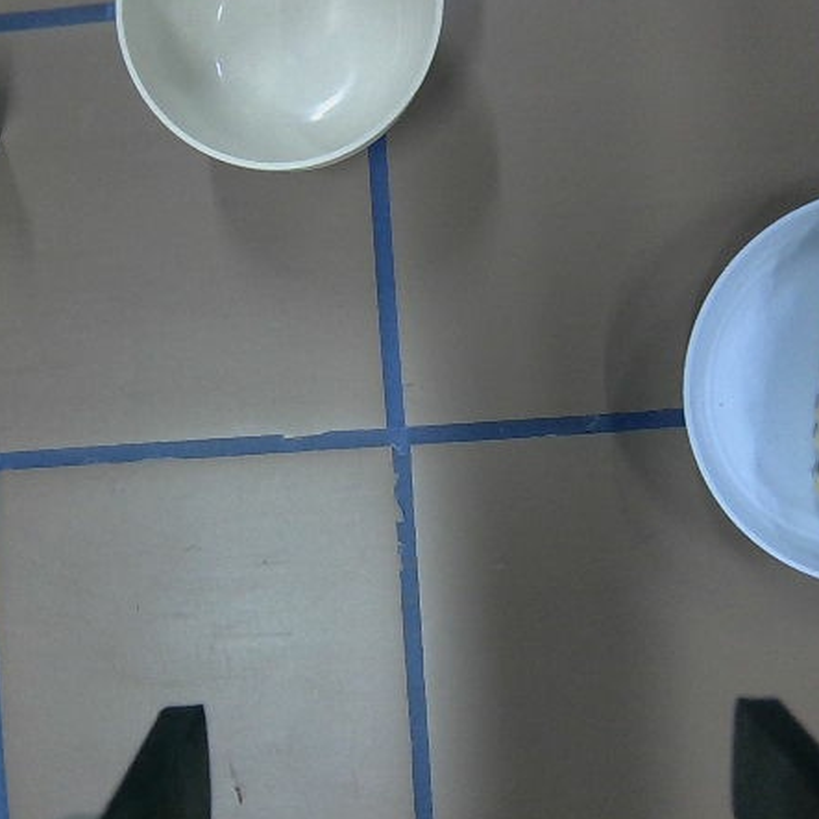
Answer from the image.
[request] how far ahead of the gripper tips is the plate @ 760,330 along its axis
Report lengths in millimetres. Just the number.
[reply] 299
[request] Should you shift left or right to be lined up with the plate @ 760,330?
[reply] right
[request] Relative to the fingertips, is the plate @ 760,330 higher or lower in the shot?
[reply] higher
